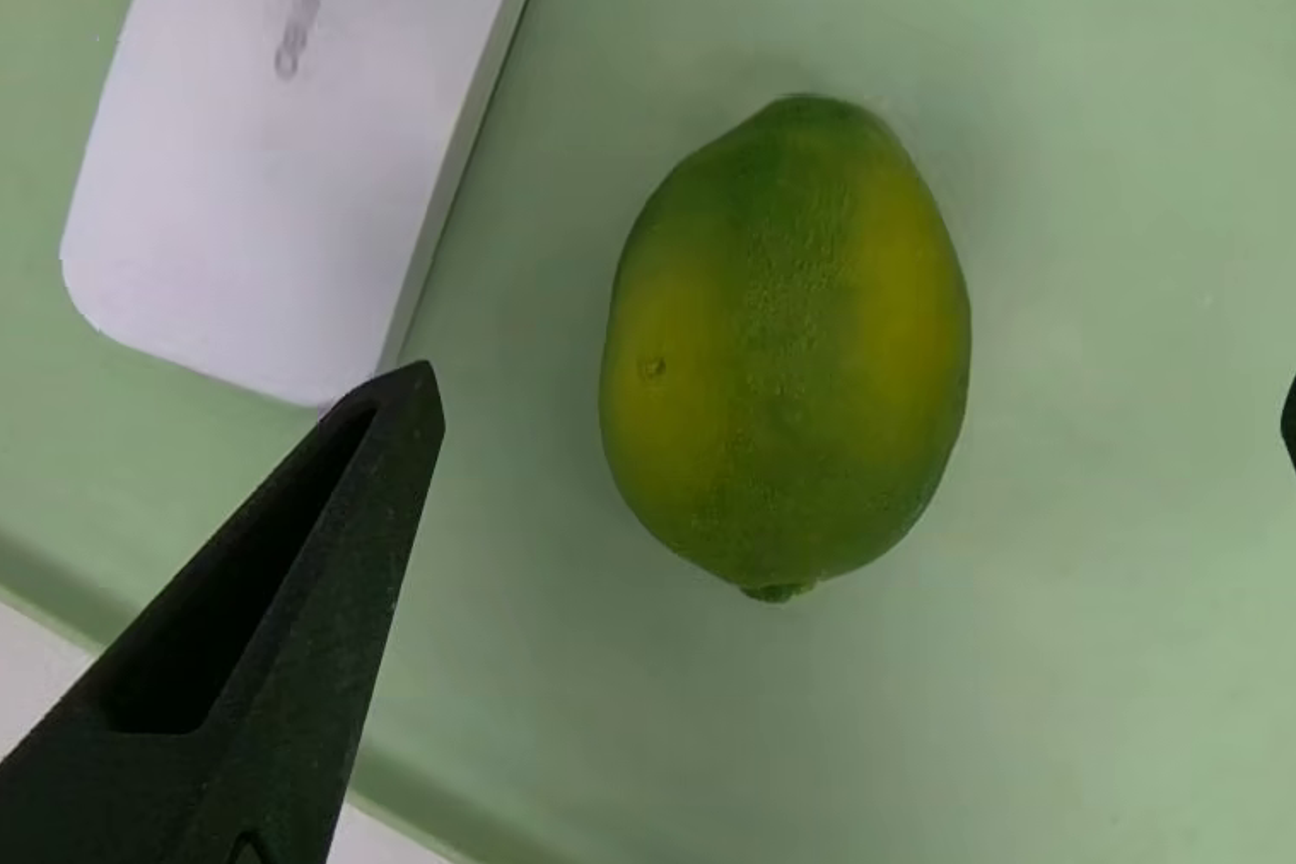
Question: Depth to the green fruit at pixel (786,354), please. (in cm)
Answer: 16.5

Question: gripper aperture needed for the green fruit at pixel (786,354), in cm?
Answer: 5.9

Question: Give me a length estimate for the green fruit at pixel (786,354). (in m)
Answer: 0.083

